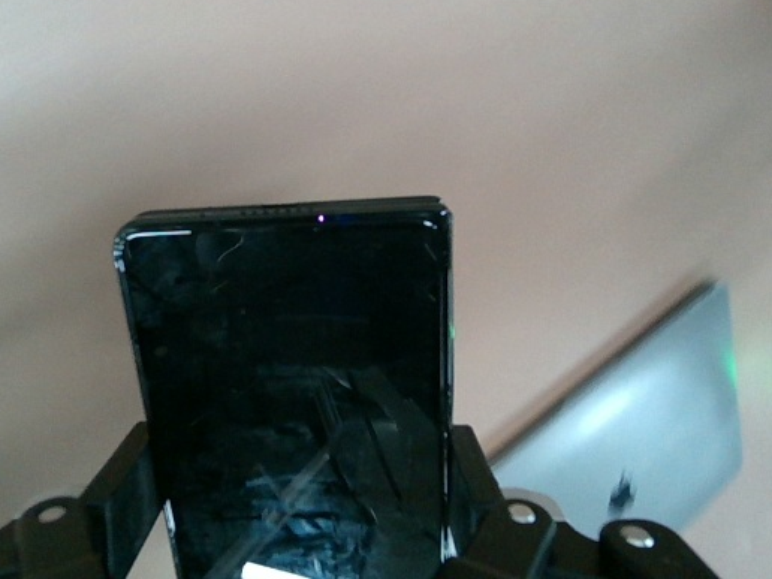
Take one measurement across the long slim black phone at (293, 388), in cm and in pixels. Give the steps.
True size: about 7.3 cm
Edges: (142, 388), (451, 388)
Apparent size = 451 - 142 = 309 px
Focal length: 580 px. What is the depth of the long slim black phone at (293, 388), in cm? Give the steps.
Depth = focal length * true size / apparent size = 580 * 7.3 / 309 = 13.7 cm
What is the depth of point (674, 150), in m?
0.403
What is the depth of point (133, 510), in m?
0.135
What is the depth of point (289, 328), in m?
0.131
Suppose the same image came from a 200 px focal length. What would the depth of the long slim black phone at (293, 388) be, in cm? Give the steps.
Depth = focal length * true size / apparent size = 200 * 7.3 / 309 = 4.7 cm
